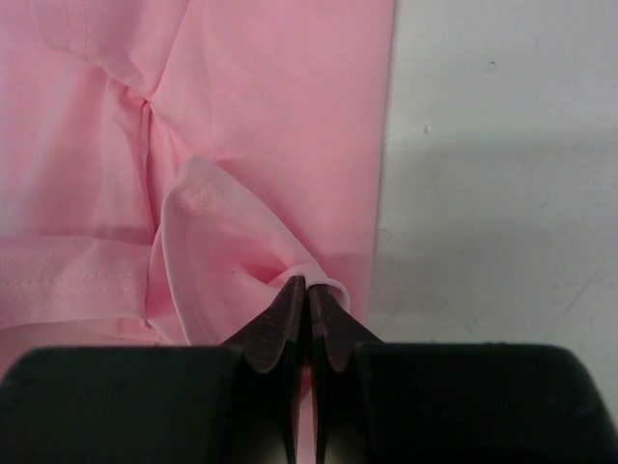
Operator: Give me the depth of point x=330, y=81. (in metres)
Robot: 0.180 m
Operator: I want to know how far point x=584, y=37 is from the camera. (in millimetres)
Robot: 159 mm
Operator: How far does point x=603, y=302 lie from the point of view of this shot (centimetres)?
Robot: 16.9 cm
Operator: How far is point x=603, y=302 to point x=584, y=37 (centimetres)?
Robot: 11.5 cm
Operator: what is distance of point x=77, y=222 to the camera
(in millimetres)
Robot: 212 mm
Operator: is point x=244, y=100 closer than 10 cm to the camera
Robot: no
